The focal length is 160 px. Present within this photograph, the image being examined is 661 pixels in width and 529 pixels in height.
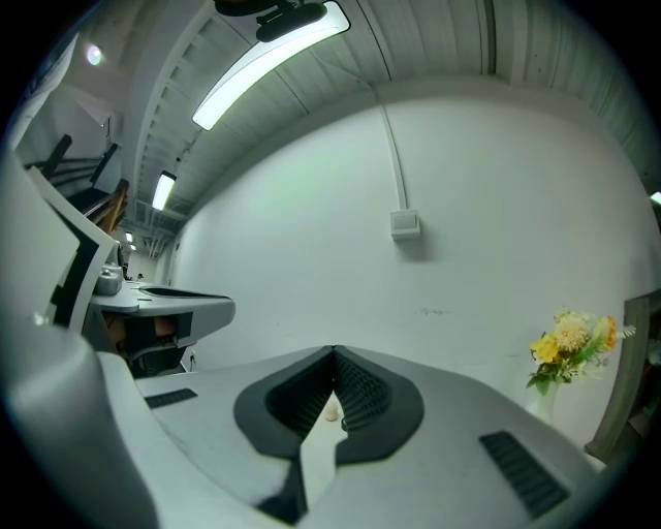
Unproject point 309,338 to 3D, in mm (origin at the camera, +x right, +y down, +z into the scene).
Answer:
(-88, 269, 553)

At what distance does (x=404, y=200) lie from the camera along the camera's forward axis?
482 mm

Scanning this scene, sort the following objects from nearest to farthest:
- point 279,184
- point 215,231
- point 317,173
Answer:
1. point 317,173
2. point 279,184
3. point 215,231

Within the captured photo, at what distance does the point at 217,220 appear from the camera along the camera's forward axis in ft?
3.949

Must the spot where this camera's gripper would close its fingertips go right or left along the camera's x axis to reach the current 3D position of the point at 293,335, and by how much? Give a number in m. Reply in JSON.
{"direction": "left", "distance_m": 0.150}

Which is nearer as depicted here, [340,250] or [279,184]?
[340,250]

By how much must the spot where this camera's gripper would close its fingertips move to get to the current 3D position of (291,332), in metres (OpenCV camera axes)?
(-0.160, 0.212, 0.489)

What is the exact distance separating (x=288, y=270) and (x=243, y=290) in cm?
35.9

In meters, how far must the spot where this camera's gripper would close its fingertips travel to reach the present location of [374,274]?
0.409

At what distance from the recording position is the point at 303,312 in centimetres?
58.8

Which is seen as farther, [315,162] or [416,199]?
[315,162]

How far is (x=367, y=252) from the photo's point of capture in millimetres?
515

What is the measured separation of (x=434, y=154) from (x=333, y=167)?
1.446 ft

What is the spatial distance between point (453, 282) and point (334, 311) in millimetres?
388

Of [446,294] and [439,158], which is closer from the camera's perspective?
[446,294]

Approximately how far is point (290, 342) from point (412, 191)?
2.411ft

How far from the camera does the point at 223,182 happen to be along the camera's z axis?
4.578 ft

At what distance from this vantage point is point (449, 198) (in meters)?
0.414

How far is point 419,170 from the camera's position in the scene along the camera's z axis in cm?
47.3

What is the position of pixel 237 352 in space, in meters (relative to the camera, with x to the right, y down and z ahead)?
(-0.552, 0.495, 0.748)

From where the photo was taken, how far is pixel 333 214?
24.02 inches

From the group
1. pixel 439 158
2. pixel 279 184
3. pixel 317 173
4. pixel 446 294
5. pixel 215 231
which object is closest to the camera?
pixel 446 294

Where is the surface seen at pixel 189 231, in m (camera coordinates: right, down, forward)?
(-2.022, -0.496, 1.710)

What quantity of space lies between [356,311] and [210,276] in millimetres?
1209

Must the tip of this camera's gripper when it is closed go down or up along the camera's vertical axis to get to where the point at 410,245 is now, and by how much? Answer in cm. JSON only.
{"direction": "up", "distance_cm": 12.1}

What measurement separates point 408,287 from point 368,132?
744 mm

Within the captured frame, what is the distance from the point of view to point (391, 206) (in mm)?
503
